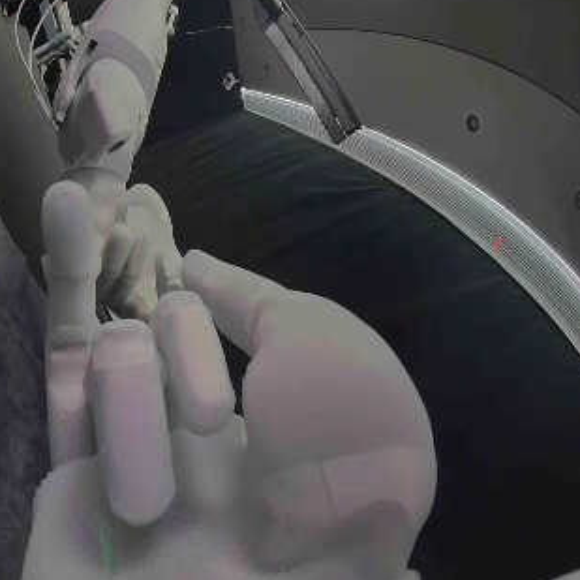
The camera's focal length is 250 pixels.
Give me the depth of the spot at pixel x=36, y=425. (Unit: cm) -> Maybe 12.6 centimetres.
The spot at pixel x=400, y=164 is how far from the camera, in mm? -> The camera is 1496 millimetres from the spot at pixel x=400, y=164.
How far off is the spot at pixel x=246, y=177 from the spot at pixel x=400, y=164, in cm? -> My estimate is 102.8 centimetres.
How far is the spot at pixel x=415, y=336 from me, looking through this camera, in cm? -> Around 101.7 centimetres.
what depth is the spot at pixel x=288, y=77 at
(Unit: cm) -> 198.0 centimetres from the camera.
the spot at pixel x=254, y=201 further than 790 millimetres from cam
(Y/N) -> Y
